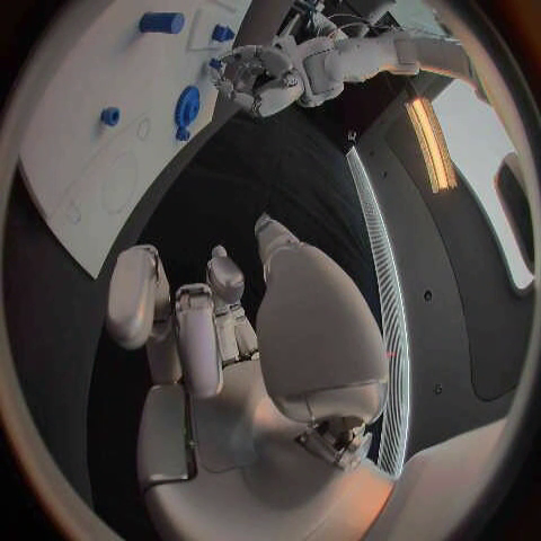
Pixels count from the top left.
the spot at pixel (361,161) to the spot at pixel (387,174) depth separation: 1.9 ft
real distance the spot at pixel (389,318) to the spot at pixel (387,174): 5.5 ft
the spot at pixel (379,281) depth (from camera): 5.3 ft
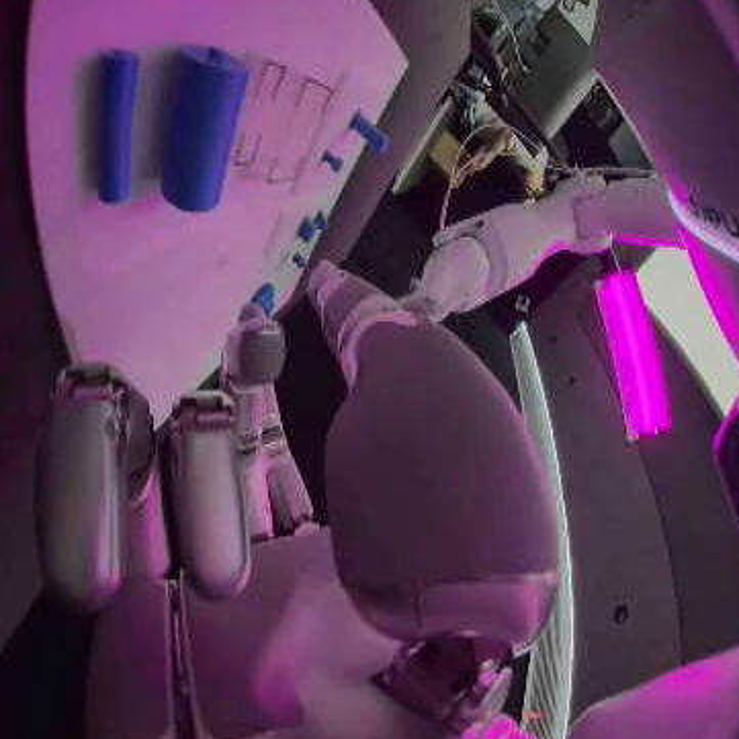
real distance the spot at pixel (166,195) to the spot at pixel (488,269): 1.3 ft
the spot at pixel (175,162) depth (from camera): 0.3 ft
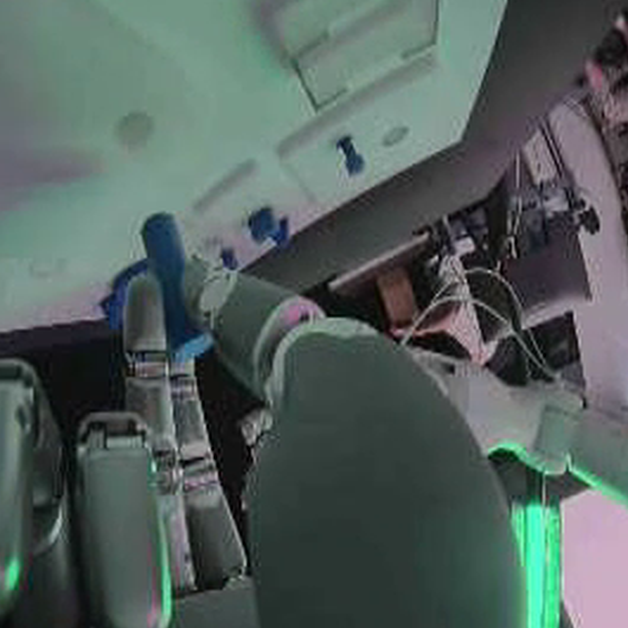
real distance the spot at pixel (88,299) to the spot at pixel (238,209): 0.5 ft
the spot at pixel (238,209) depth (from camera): 0.8 ft
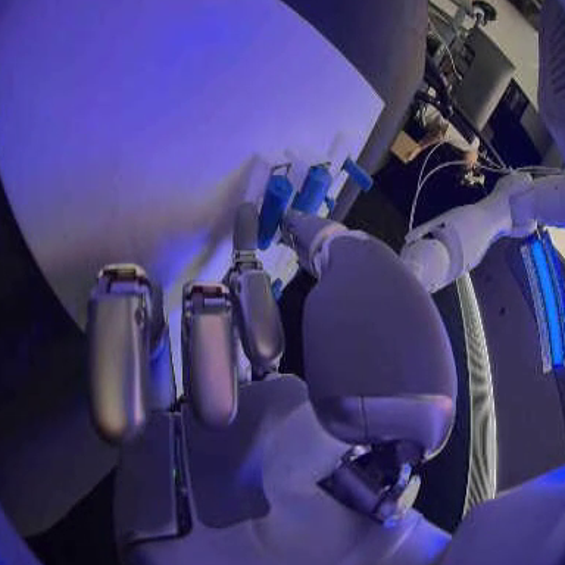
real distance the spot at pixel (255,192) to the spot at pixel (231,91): 0.2 ft
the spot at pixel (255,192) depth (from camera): 0.4 ft
